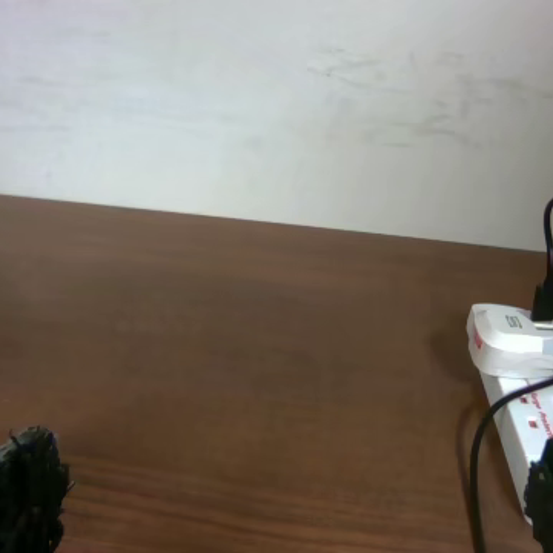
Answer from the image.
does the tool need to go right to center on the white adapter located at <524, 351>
yes
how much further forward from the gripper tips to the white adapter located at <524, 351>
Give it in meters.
about 0.222 m
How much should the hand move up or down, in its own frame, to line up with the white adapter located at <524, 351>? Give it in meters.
down: 0.120 m
